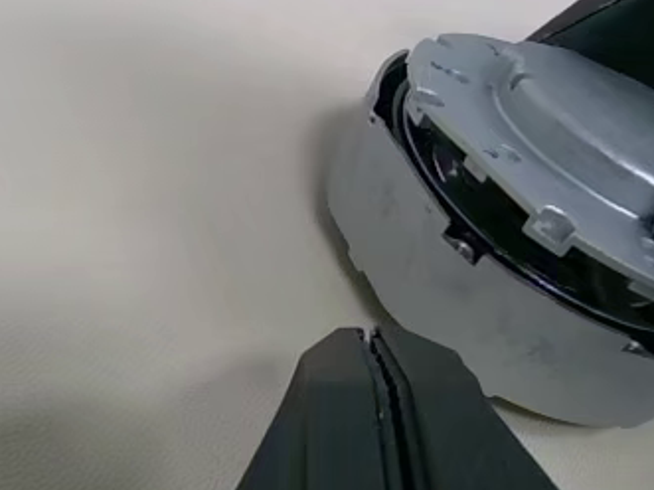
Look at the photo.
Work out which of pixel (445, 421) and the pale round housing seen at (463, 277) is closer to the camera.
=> Pixel (445, 421), it seems.
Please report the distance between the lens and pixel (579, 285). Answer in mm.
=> 129 mm.
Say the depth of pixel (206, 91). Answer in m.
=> I'd say 0.180 m.
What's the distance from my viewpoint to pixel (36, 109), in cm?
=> 15.6 cm, roughly.
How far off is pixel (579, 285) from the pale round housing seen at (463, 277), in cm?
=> The distance is about 1.9 cm.
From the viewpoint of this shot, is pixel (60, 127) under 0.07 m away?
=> Nope
